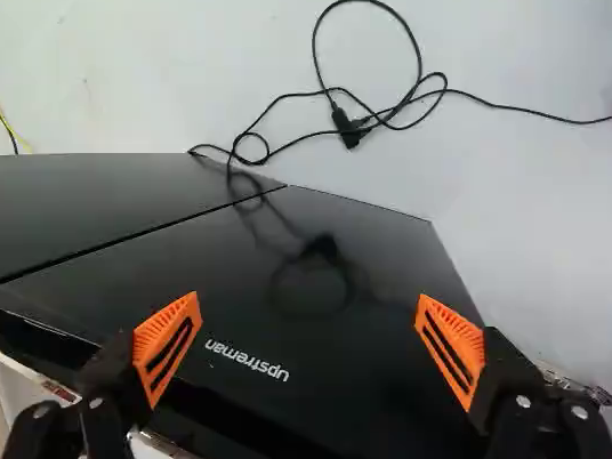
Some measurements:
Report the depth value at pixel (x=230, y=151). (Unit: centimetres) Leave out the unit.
98.1
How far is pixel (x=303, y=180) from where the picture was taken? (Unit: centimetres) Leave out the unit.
93.7
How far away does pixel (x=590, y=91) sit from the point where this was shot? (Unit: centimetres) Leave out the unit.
67.1
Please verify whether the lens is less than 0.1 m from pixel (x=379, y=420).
Nope
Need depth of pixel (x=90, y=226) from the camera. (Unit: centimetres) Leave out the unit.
34.9
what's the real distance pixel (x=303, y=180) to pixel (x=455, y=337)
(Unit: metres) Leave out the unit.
0.837
